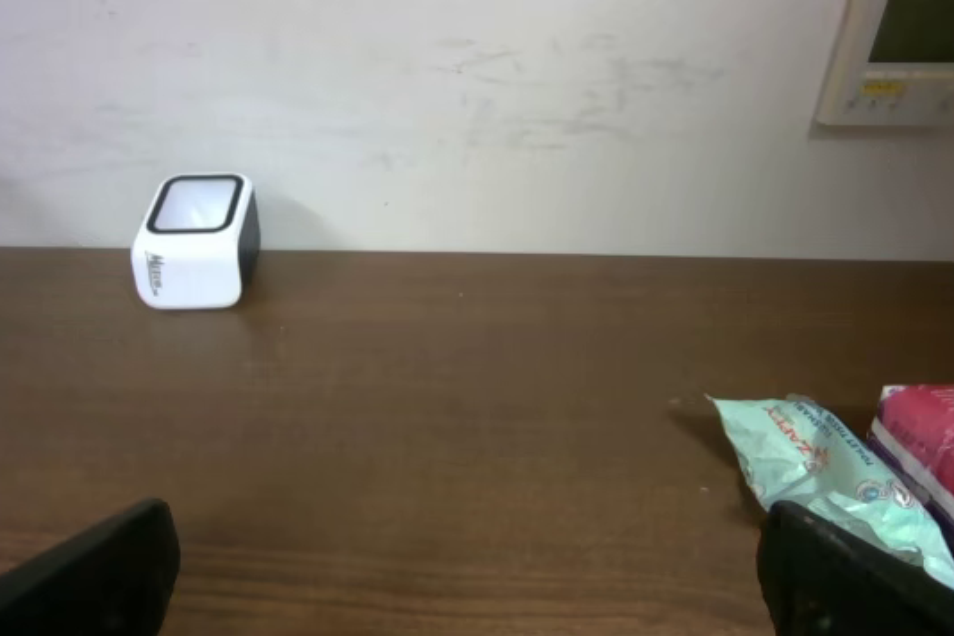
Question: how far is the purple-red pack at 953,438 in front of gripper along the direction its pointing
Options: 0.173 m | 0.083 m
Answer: 0.173 m

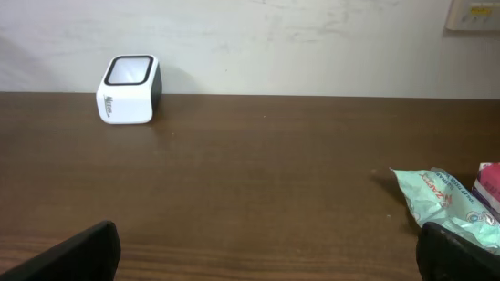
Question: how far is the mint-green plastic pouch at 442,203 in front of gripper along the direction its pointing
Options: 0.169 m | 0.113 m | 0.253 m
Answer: 0.169 m

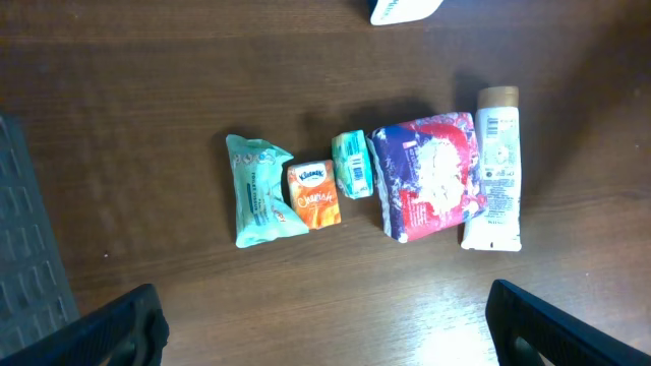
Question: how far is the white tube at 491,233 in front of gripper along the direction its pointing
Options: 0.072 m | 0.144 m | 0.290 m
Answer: 0.290 m

